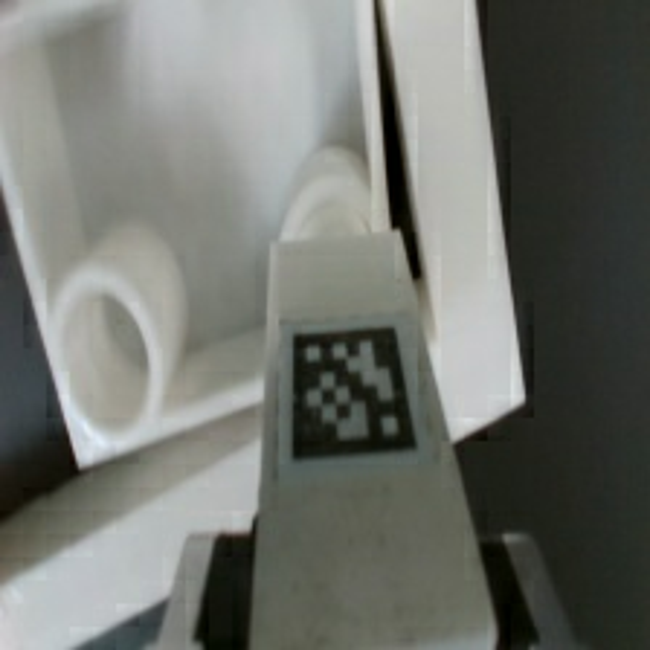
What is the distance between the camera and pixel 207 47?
13.9 centimetres

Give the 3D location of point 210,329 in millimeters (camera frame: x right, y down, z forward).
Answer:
(-41, 2, 158)

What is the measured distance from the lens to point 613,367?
16.2cm

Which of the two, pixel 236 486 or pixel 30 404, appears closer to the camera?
pixel 236 486

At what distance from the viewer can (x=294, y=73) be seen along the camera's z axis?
0.140 meters

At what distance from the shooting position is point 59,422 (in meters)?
0.169

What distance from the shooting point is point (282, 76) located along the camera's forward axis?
14.0 centimetres

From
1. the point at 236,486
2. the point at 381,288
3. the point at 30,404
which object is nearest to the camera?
the point at 381,288

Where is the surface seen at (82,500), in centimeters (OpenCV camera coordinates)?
(-8.6, 3.5, 16.0)

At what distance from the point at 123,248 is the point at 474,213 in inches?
4.02

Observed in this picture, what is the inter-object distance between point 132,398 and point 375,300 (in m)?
0.082

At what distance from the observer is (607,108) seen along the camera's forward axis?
0.143 meters

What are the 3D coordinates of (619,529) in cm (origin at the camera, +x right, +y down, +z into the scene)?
(11.1, 4.5, 17.6)

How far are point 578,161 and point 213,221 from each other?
11.8 centimetres

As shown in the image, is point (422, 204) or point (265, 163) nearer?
point (422, 204)

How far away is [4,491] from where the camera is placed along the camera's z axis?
6.90 inches

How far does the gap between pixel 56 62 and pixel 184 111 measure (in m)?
0.037

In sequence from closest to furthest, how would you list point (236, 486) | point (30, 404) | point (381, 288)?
point (381, 288)
point (236, 486)
point (30, 404)

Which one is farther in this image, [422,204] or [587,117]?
[587,117]

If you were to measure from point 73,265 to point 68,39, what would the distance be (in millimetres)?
38

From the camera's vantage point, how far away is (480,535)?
17.8cm

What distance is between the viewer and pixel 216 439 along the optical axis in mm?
142

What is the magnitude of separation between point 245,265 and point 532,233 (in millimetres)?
95
